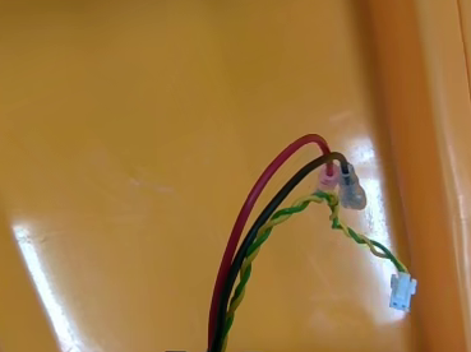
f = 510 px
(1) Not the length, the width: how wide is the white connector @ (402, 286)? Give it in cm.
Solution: Approximately 1.3 cm.
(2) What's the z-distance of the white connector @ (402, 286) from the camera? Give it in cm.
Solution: Approximately 28.7 cm.
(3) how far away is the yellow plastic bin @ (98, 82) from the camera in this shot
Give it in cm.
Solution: Approximately 27.4 cm.
